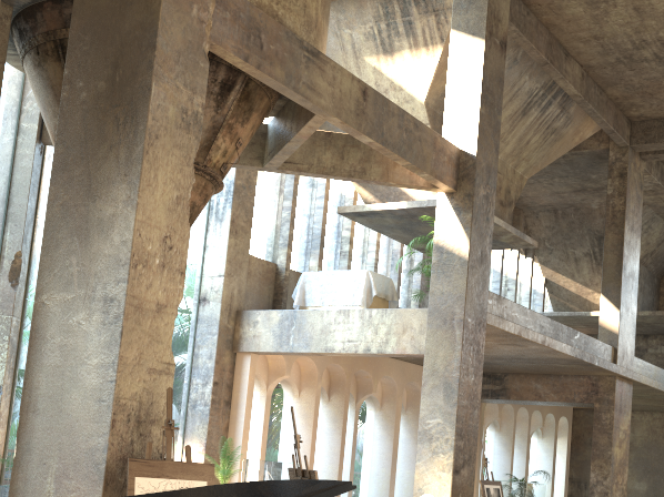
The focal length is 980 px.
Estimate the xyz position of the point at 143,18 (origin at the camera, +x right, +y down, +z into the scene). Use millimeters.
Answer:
(-1538, -1884, 8454)

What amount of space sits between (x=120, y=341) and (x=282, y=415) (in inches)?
1906

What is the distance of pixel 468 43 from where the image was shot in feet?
48.8

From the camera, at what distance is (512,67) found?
58.3ft

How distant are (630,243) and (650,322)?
6.71m

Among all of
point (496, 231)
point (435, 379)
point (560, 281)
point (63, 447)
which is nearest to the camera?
point (63, 447)

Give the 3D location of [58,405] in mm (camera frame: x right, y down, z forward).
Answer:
(-2205, 1278, 8011)

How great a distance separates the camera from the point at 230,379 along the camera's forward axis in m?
16.6

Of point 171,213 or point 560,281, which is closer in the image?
point 171,213

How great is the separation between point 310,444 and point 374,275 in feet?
11.9

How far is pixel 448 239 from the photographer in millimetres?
14289

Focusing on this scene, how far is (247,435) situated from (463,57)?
23.2ft

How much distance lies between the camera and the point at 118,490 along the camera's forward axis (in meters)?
7.64

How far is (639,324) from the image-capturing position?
27.0 meters

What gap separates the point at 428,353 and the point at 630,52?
7.39m

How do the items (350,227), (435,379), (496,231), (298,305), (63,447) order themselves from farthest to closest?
1. (350,227)
2. (496,231)
3. (298,305)
4. (435,379)
5. (63,447)

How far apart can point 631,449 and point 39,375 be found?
23426 millimetres

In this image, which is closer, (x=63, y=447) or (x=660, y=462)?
(x=63, y=447)

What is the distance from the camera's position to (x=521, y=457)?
25.8 meters

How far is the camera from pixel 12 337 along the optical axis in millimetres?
13561

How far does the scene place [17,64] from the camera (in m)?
13.2

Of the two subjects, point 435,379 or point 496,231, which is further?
point 496,231

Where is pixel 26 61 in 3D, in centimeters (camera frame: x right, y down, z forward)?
(-351, -213, 1188)
